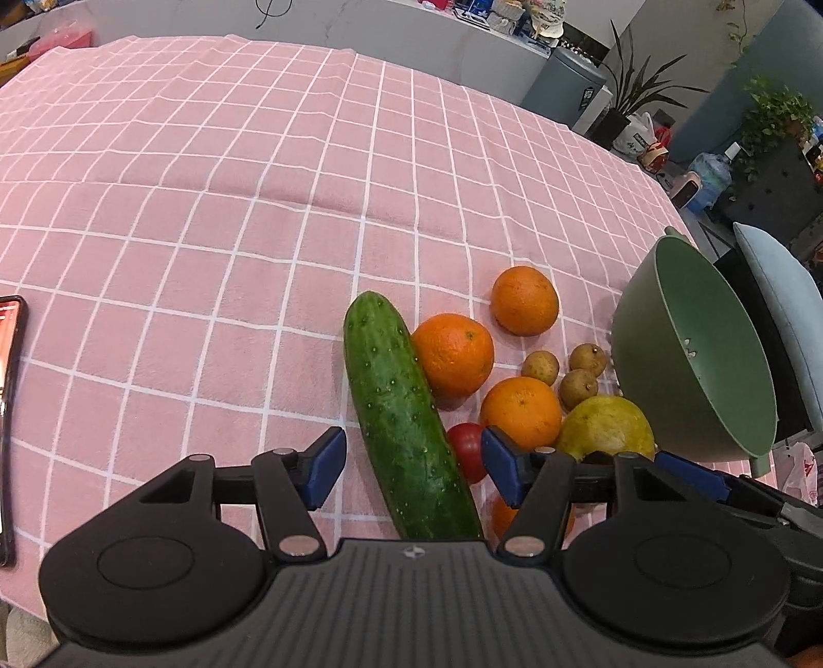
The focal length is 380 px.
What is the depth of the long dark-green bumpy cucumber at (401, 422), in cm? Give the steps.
Physical size: about 3.6 cm
Edges: (363, 437), (437, 409)
Apparent size = sqrt((437 - 363)^2 + (437 - 409)^2) = 79 px
Distance = focal length * physical size / apparent size = 380 * 3.6 / 79 = 17.3 cm
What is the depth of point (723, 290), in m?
0.28
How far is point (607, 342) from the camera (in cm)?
28.9
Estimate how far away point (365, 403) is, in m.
0.17
